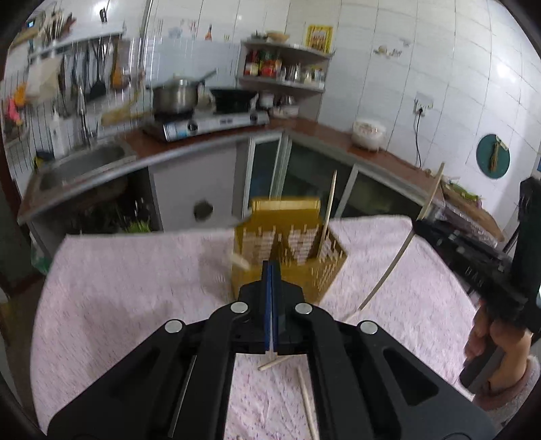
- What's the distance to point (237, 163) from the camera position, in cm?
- 125.0 centimetres.
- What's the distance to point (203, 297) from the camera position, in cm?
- 32.2 centimetres.
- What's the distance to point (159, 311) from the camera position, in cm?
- 28.1 centimetres.
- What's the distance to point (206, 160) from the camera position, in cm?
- 103.8 centimetres.
